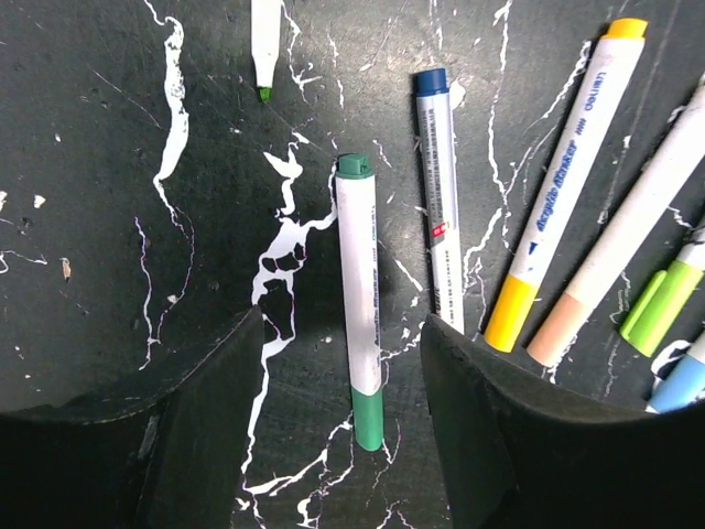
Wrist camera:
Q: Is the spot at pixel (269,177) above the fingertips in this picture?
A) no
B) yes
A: B) yes
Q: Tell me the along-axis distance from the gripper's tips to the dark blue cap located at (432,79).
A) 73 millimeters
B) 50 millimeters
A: B) 50 millimeters
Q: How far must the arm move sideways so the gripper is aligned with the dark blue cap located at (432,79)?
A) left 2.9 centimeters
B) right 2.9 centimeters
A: B) right 2.9 centimeters
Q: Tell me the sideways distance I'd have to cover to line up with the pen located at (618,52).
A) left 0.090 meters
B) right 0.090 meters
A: B) right 0.090 meters
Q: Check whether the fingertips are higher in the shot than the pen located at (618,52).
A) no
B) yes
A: A) no
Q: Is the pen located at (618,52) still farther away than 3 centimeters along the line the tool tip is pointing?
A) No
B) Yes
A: B) Yes
